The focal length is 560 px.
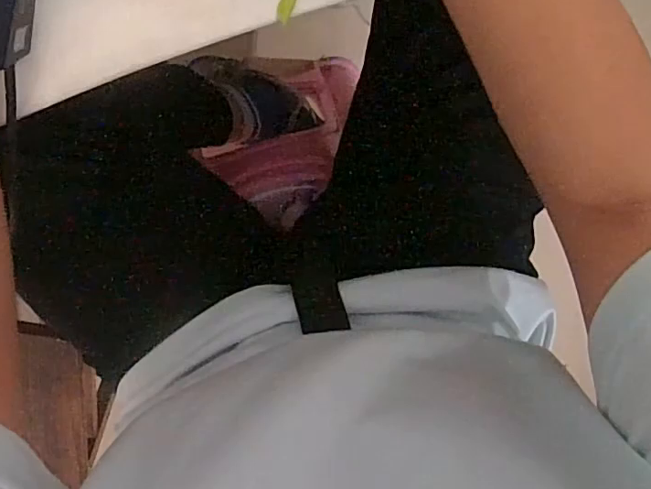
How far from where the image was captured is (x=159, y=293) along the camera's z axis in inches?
17.40

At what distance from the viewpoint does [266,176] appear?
54.3cm

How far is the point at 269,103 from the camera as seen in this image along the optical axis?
2.173 ft

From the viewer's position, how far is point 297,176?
55.3cm
